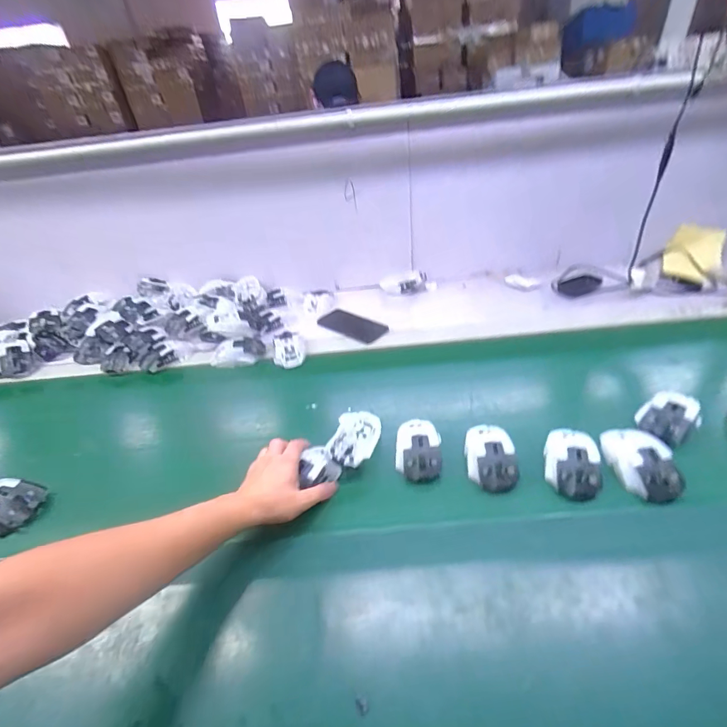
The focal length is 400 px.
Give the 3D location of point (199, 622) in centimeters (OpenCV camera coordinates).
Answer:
(-18.3, 28.9, 44.3)

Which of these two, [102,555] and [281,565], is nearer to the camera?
[102,555]

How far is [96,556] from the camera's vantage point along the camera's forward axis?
0.358m

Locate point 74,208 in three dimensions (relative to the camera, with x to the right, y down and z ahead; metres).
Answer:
(-0.754, -0.403, 1.035)

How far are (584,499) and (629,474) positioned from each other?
2.84 inches

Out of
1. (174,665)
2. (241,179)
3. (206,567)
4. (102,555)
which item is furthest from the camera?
(241,179)

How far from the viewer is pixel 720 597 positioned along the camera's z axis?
1.459 ft

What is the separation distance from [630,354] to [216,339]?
818 mm

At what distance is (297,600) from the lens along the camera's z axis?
1.527 feet

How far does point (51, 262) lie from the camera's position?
1119 mm

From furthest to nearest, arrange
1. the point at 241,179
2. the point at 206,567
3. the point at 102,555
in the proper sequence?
1. the point at 241,179
2. the point at 206,567
3. the point at 102,555

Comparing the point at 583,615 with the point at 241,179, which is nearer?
the point at 583,615

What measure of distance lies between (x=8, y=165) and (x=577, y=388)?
4.486 feet

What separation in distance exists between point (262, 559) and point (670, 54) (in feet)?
4.626

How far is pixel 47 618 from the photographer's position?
327 mm

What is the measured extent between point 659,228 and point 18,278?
5.620ft

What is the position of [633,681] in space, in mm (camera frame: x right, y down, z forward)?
(262, 309, 385)

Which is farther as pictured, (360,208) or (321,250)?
(321,250)

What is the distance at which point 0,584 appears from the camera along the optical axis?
1.040 feet

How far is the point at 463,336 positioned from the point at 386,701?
0.628 metres

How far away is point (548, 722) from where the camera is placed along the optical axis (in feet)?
1.187

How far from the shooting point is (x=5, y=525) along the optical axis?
0.556 meters

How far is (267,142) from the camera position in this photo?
0.881m
